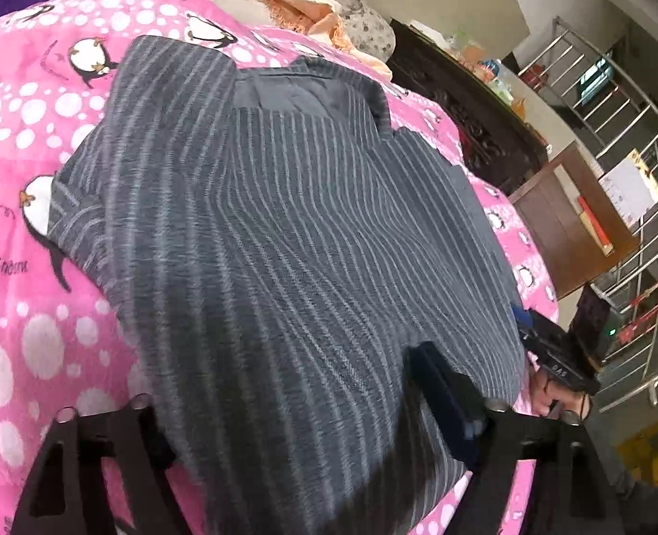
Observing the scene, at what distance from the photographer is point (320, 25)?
54.8cm

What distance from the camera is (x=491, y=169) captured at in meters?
0.914

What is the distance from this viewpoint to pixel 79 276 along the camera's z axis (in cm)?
8.5

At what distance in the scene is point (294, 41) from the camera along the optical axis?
1.192 feet

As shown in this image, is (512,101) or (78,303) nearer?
(78,303)

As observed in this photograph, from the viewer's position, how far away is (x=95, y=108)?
0.113 m

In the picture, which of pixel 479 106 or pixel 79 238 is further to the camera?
pixel 479 106

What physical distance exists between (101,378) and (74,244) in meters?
0.055

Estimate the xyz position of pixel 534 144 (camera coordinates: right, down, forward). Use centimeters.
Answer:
(72.3, -42.9, 76.7)

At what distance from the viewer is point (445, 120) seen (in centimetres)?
72.9

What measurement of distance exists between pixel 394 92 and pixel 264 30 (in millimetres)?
276

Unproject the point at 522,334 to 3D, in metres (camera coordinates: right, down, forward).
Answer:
(0.222, 0.075, 0.274)

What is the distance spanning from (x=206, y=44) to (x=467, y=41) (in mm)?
1740

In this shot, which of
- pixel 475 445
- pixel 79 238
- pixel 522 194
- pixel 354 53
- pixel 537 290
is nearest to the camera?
pixel 475 445

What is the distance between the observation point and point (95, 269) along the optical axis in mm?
87

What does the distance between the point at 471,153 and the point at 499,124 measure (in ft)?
0.552

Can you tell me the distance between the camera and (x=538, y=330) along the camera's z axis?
284mm

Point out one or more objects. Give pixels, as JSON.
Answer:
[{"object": "metal rack", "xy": [646, 259]}]
